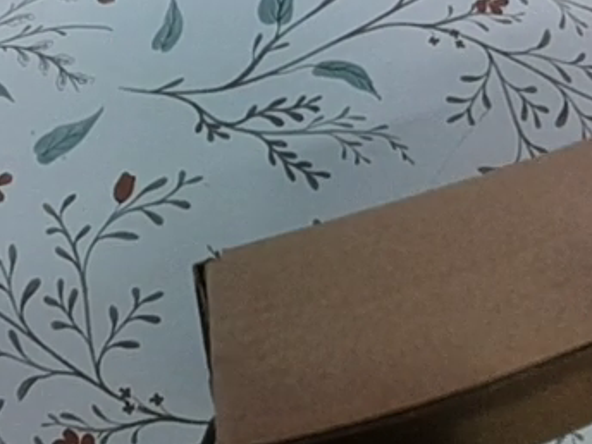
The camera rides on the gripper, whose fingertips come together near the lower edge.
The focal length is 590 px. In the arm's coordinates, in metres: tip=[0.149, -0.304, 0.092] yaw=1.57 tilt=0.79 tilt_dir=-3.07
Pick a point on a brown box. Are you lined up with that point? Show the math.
Brown box: pixel (398, 393)
Going straight down, the gripper lands at: (244, 443)
Offset right in the picture ≈ 0.020 m
Offset up in the picture ≈ 0.011 m
Picture right, in the arm's axes = (cos(yaw), sin(yaw)) = (cos(1.57), sin(1.57)) = (0.001, 1.000)
Picture up, in the arm's axes = (-sin(yaw), cos(yaw)) = (-1.000, 0.001)
Move = offset right · picture right + offset up · picture up = 0.020 · (0.001, 1.000) + 0.011 · (-1.000, 0.001) = (-0.011, 0.020) m
Goal = tip + move = (0.149, -0.304) + (-0.011, 0.020) = (0.138, -0.284) m
Distance to move = √((-0.011)² + 0.020²) = 0.023 m
Lined up (within 0.02 m)? 0.023 ≥ 0.02, so no
